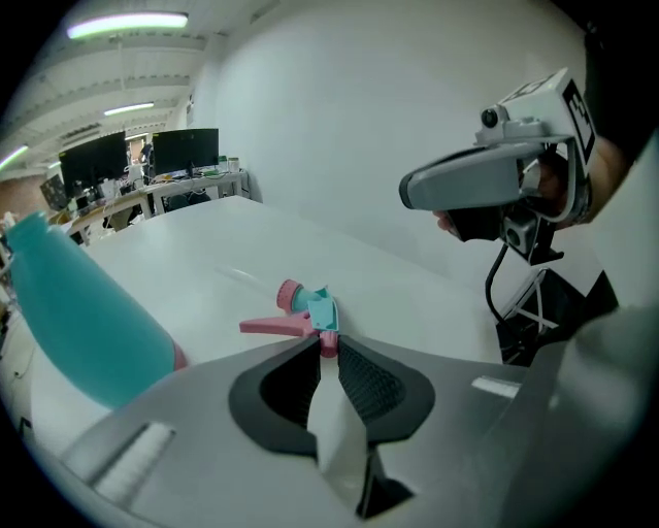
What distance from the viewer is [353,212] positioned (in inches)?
40.41

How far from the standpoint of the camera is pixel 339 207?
1.064m

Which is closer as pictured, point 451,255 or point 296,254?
point 296,254

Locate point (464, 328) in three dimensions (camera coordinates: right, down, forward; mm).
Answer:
(191, 93, 172)

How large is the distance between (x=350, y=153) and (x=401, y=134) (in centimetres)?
32.8

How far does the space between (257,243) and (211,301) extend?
0.449 ft

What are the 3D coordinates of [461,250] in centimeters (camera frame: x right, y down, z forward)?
(76.1, -7.6, 74.0)

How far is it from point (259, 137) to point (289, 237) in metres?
1.526

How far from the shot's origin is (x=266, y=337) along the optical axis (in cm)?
14.1

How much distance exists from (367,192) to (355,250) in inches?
30.38

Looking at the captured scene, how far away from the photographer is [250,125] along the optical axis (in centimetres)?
112.1

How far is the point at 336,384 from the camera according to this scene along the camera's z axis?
11.2 cm

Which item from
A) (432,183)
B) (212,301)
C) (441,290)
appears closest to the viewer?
(432,183)

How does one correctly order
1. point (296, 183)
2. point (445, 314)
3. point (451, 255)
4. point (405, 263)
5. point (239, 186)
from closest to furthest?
point (445, 314) → point (405, 263) → point (451, 255) → point (296, 183) → point (239, 186)

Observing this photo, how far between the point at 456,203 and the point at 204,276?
27.6cm

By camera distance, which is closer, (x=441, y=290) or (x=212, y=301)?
(x=212, y=301)

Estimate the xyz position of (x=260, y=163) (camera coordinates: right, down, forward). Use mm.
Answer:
(-670, -975, 1275)

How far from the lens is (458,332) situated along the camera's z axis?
166 mm

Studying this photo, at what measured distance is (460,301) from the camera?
21.4 cm

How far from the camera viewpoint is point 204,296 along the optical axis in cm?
15.5

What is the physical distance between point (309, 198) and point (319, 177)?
0.604ft

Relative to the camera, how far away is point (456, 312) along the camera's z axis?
19.4cm

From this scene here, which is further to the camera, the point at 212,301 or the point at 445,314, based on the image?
the point at 445,314
